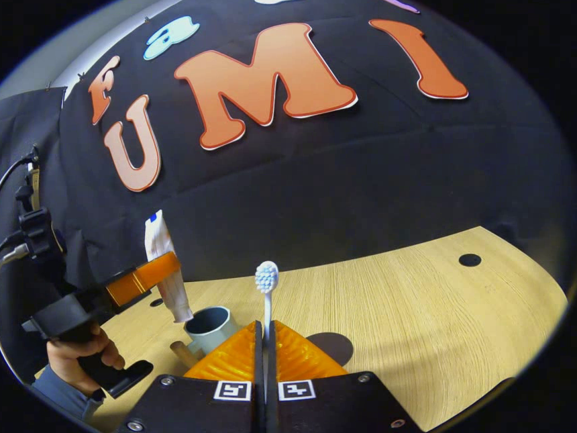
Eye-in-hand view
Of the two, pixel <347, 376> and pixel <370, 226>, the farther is pixel <370, 226>.
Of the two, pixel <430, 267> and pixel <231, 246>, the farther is pixel <231, 246>.
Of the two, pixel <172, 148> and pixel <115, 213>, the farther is pixel <115, 213>.
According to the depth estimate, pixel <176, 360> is 26.1cm from the camera.
